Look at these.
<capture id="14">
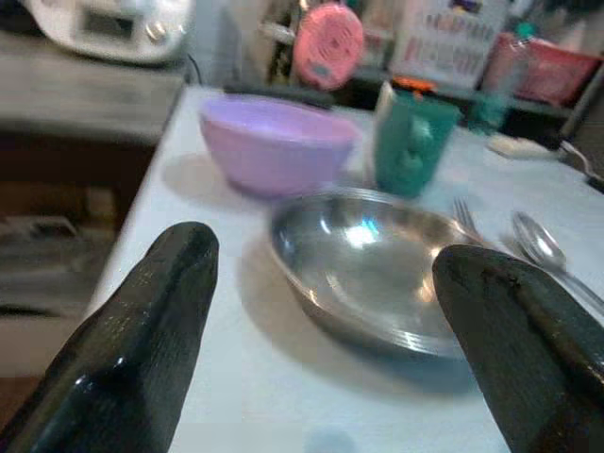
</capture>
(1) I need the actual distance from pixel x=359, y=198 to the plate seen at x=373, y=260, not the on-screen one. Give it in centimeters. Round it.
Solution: 5
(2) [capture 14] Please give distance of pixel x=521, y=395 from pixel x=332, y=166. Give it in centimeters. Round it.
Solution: 25
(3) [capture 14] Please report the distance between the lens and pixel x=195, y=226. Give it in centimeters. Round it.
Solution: 9
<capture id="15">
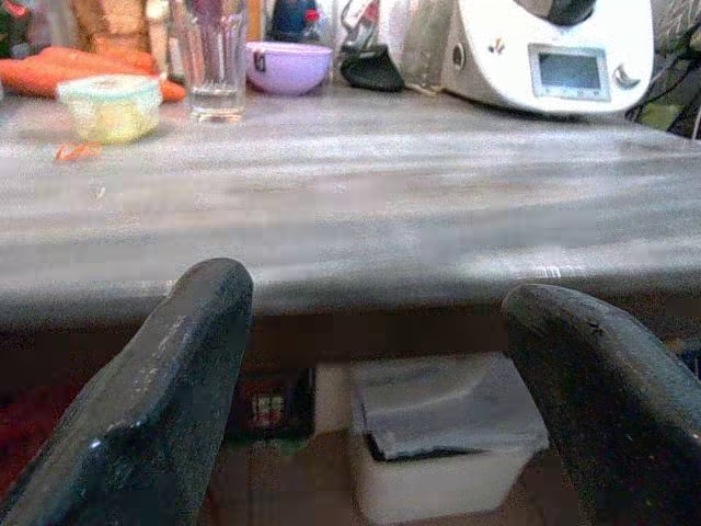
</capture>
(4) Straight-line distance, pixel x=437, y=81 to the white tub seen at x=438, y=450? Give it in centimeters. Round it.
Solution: 61
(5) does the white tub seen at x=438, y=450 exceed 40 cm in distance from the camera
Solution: yes
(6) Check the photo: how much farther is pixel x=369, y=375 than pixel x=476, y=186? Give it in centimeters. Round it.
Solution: 43
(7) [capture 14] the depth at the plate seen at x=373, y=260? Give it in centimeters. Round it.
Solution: 27
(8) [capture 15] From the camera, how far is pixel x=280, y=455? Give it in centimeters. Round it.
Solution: 93
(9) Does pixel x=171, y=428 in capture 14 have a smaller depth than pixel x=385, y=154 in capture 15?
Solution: yes
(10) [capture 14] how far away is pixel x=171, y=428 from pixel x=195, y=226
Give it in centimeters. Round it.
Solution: 4
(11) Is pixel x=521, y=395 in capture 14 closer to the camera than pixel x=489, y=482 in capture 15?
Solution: yes
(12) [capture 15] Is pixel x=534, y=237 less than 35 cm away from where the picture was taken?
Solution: yes
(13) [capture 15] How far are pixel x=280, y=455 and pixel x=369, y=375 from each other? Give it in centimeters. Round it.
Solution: 31
